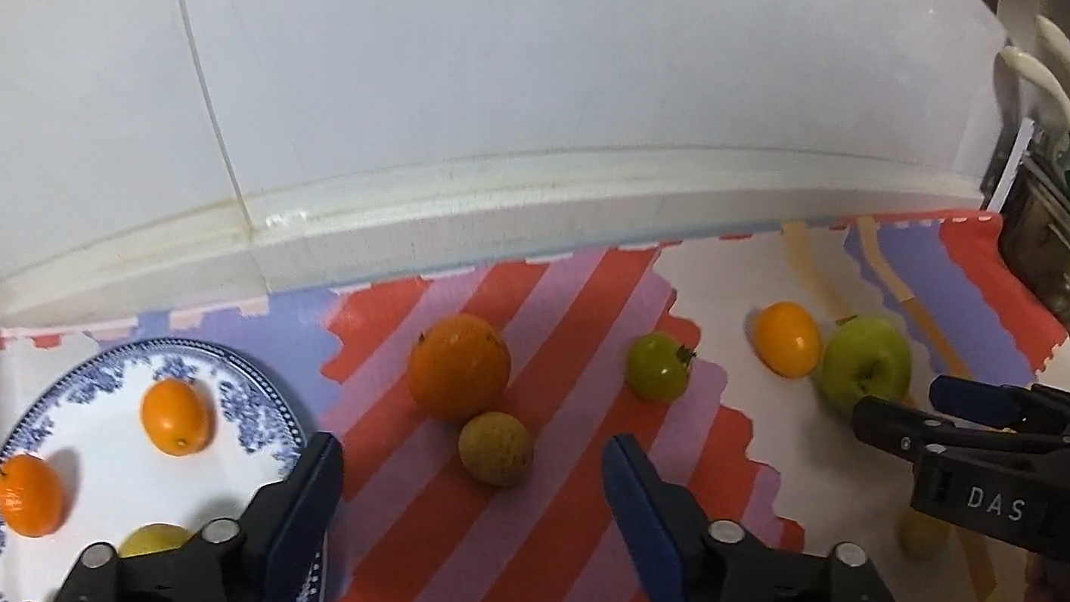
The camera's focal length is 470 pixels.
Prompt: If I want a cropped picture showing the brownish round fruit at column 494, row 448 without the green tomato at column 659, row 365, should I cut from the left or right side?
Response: Right

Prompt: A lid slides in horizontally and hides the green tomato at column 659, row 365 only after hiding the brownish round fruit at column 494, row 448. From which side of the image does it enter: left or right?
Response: Left

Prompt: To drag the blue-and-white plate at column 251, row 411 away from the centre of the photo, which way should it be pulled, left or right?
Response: Left

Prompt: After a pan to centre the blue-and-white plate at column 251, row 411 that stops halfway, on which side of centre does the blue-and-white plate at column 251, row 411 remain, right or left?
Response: Left

